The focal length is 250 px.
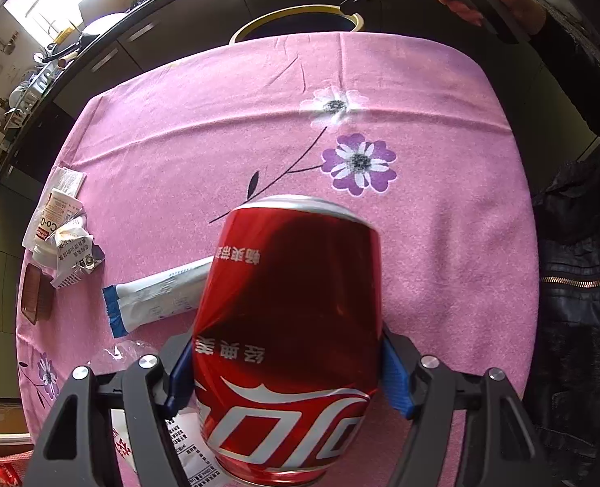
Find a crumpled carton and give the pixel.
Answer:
(72,254)

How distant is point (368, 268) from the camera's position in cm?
8.3

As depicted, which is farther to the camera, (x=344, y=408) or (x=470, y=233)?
(x=470, y=233)

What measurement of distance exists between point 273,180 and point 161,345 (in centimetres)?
13.3

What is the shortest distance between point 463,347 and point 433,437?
0.08 meters

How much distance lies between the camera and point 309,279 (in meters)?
0.08

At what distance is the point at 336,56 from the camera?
18.7 cm

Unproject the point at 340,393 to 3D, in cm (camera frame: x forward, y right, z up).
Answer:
(7.4, 1.4, -5.1)

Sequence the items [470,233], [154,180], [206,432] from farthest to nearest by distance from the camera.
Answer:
[154,180] → [470,233] → [206,432]

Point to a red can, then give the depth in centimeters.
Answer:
(286, 341), 7.5 centimeters

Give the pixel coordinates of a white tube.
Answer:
[157,295]

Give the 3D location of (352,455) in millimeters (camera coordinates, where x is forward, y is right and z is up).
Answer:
(99, 31, -116)

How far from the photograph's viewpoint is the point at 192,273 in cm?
11.9

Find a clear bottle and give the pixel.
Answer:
(184,451)

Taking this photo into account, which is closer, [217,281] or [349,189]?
[217,281]

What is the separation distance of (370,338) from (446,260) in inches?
2.84

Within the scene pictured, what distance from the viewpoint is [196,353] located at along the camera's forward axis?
0.07 meters

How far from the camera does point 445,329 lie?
0.365ft

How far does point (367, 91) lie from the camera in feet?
0.54

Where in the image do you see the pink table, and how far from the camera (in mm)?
(434,235), 126 mm

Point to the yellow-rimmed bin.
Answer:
(294,16)

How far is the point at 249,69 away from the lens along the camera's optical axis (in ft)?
0.67

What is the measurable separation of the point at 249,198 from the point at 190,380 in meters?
0.11
